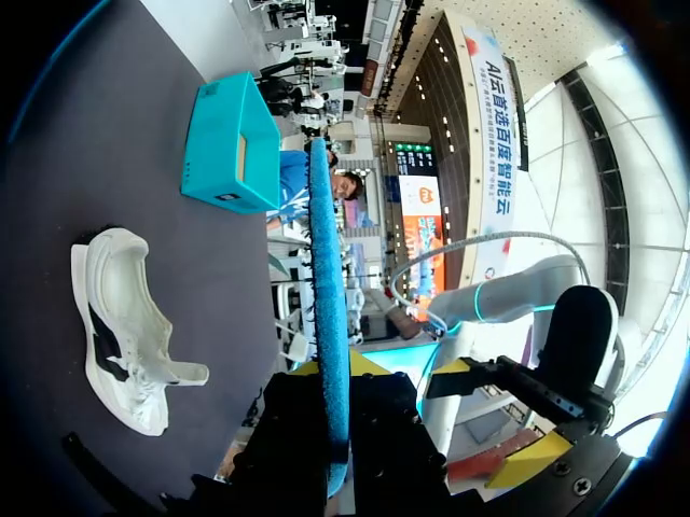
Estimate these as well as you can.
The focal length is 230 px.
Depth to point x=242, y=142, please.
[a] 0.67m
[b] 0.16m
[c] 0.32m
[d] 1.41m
a

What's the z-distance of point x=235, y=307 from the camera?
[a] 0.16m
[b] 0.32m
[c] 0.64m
c

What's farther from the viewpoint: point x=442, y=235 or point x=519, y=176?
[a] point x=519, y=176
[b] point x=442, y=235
b

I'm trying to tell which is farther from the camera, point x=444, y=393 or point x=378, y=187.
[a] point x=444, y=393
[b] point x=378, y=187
b

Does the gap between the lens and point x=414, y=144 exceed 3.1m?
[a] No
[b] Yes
b

